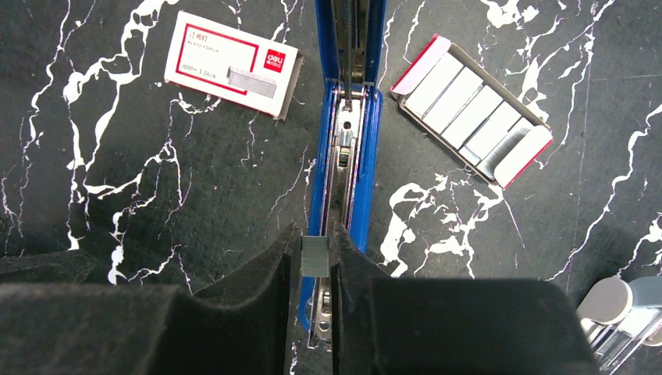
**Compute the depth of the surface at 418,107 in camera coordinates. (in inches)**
7.1 inches

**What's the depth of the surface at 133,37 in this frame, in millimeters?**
199 millimeters

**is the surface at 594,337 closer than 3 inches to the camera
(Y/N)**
N

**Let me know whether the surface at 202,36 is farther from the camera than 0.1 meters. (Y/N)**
Y

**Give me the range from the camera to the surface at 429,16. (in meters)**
0.178 meters

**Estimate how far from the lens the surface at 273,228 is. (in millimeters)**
209 millimeters

